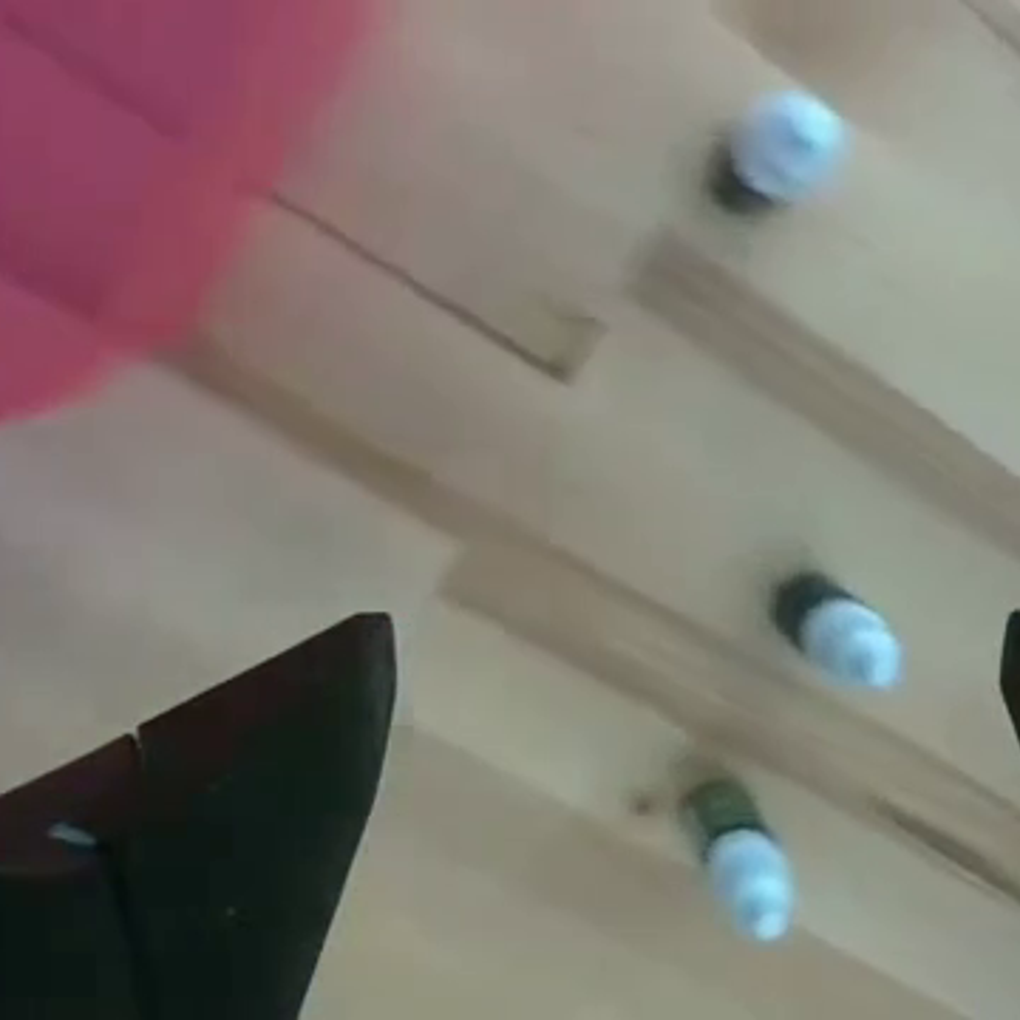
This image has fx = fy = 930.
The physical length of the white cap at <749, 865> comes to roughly two centimetres.
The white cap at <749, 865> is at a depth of twenty centimetres.
